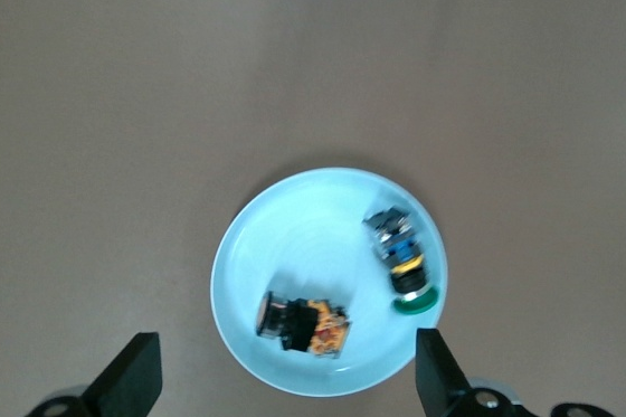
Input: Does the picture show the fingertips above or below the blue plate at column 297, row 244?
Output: Below
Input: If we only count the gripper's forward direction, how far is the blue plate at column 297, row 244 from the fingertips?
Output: 0.181 m
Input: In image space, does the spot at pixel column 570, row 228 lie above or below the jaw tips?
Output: Above
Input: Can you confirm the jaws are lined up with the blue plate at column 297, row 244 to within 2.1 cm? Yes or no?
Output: Yes
